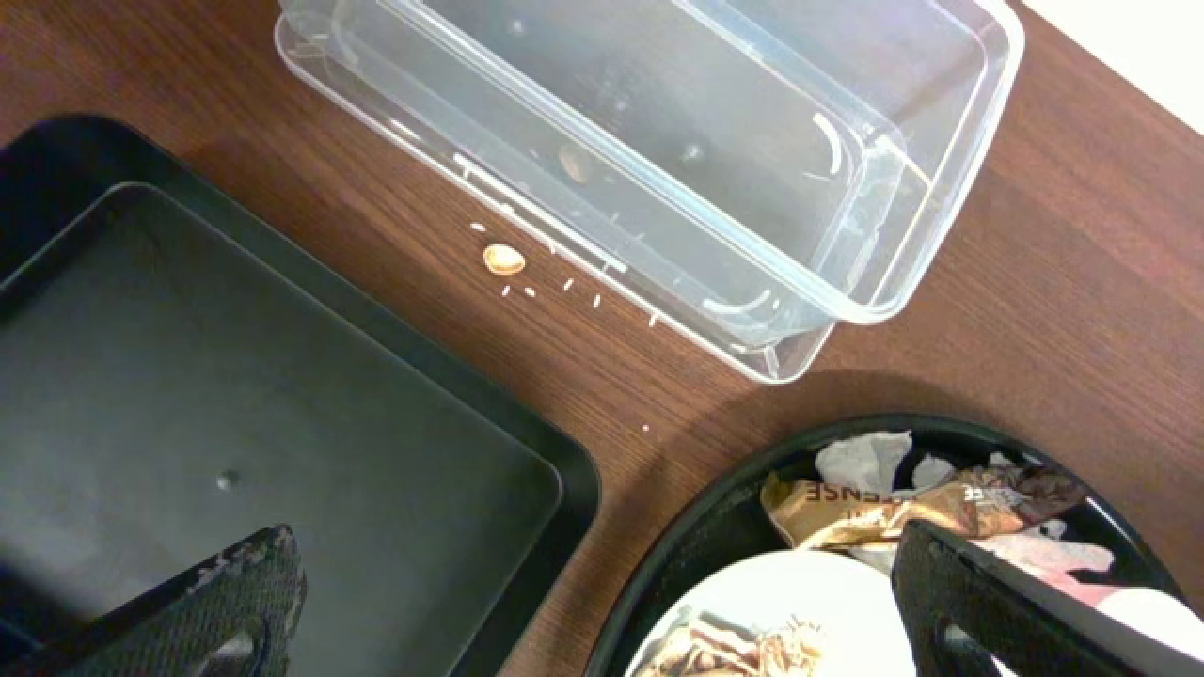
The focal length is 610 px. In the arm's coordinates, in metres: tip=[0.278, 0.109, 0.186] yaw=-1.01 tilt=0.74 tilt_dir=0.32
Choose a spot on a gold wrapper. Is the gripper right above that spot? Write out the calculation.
Gold wrapper: at (992, 501)
Spot straight below the gripper: (510, 519)
Error right in the image ≈ 0.221 m
Error up in the image ≈ 0.009 m
Image right, in the arm's axes = (cos(yaw), sin(yaw)) = (cos(-1.01), sin(-1.01)) = (0.532, -0.847)
Image up, in the arm's axes = (-sin(yaw), cos(yaw)) = (0.847, 0.532)
Move = error right · image right + error up · image up = 0.221 · (0.532, -0.847) + 0.009 · (0.847, 0.532) = (0.125, -0.182) m
Target = tip + move = (0.278, 0.109) + (0.125, -0.182) = (0.403, -0.073) m
Length of the move = √(0.125² + (-0.182)²) = 0.221 m
Lined up (within 0.02 m)? 0.221 ≥ 0.02, so no
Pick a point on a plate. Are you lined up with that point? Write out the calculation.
Plate: at (783, 589)
Spot straight below the gripper: (510, 519)
Error right in the image ≈ 0.128 m
Error up in the image ≈ -0.032 m
Image right, in the arm's axes = (cos(yaw), sin(yaw)) = (cos(-1.01), sin(-1.01)) = (0.532, -0.847)
Image up, in the arm's axes = (-sin(yaw), cos(yaw)) = (0.847, 0.532)
Move = error right · image right + error up · image up = 0.128 · (0.532, -0.847) + (-0.032) · (0.847, 0.532) = (0.041, -0.125) m
Target = tip + move = (0.278, 0.109) + (0.041, -0.125) = (0.319, -0.016) m
Length of the move = √(0.041² + (-0.125)²) = 0.132 m
Lined up (within 0.02 m)? 0.132 ≥ 0.02, so no
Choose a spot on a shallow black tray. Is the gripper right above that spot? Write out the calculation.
Shallow black tray: at (721, 533)
Spot straight below the gripper: (510, 519)
Error right in the image ≈ 0.102 m
Error up in the image ≈ -0.006 m
Image right, in the arm's axes = (cos(yaw), sin(yaw)) = (cos(-1.01), sin(-1.01)) = (0.532, -0.847)
Image up, in the arm's axes = (-sin(yaw), cos(yaw)) = (0.847, 0.532)
Move = error right · image right + error up · image up = 0.102 · (0.532, -0.847) + (-0.006) · (0.847, 0.532) = (0.049, -0.090) m
Target = tip + move = (0.278, 0.109) + (0.049, -0.090) = (0.327, 0.019) m
Length of the move = √(0.049² + (-0.090)²) = 0.102 m
Lined up (within 0.02 m)? 0.102 ≥ 0.02, so no
